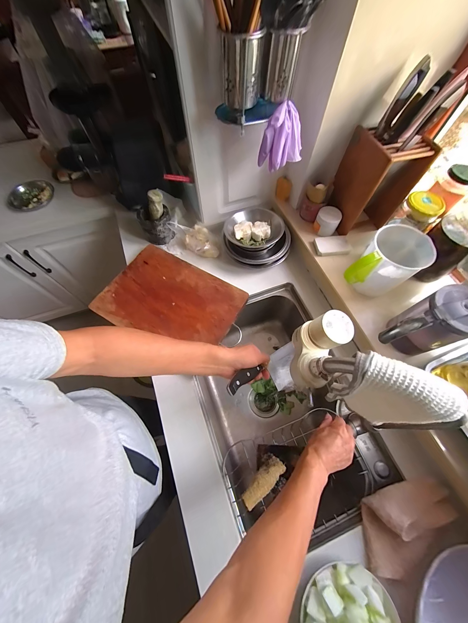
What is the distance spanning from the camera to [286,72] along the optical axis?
43.0cm

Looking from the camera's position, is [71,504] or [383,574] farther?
[383,574]

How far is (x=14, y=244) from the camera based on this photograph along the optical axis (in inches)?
33.65

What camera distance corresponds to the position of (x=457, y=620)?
0.418m

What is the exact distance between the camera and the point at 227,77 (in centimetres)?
42.4

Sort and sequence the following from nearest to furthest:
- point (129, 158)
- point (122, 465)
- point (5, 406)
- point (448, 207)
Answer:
point (5, 406) < point (122, 465) < point (448, 207) < point (129, 158)

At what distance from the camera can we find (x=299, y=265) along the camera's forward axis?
30.35 inches

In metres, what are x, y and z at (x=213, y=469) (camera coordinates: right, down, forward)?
(-0.048, 0.371, 0.530)

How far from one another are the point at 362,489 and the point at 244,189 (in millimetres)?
878

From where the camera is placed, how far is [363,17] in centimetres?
42.5

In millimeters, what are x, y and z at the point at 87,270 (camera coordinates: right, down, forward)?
(-749, -210, 1154)

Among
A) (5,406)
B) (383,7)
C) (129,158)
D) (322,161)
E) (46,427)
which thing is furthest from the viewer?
(129,158)

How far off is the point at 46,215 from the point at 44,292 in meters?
0.409

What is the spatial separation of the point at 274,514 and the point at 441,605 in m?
0.444

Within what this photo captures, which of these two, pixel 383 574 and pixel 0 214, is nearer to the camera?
pixel 383 574

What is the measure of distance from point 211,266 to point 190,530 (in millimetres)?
667

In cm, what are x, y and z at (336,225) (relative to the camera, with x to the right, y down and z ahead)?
(30.1, -25.2, 66.1)

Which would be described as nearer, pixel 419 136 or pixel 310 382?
pixel 310 382

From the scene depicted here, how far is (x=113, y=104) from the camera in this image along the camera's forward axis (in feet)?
2.040

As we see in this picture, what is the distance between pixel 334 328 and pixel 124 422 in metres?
0.446

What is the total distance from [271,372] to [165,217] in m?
0.553

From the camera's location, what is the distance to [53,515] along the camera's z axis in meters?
0.208

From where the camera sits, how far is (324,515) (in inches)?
20.60
